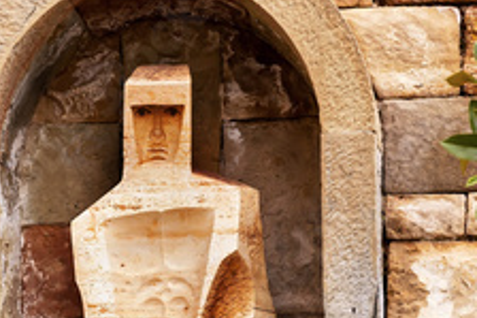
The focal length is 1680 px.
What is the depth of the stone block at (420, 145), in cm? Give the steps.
Endpoints: (425, 99), (425, 193)
Actual size ≈ 30.0 cm
Size in pixels = 193 - 99 = 94 px
Distance = focal length * actual size / size in pixels = 1680 * 30.0 / 94 = 536.2 cm
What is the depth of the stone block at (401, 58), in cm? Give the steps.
Endpoints: (342, 16), (460, 16)
Actual size ≈ 37.8 cm
Size in pixels = 460 - 342 = 118 px
Distance = focal length * actual size / size in pixels = 1680 * 37.8 / 118 = 538.2 cm
